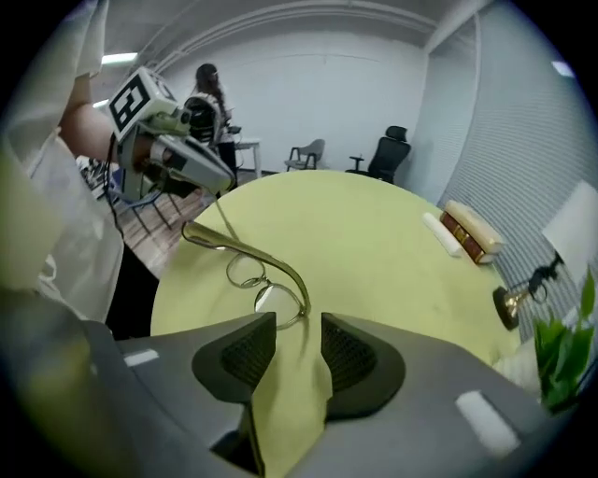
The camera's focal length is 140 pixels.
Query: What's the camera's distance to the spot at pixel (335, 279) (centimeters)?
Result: about 20.0 centimeters
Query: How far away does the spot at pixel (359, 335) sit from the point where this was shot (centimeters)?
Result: about 6.9 centimeters
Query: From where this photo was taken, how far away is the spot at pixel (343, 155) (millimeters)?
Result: about 1937 millimeters
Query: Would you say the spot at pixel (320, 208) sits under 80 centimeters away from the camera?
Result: yes
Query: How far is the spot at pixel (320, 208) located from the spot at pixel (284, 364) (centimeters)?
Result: about 31.8 centimeters
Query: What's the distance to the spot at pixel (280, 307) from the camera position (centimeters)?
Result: about 16.4 centimeters
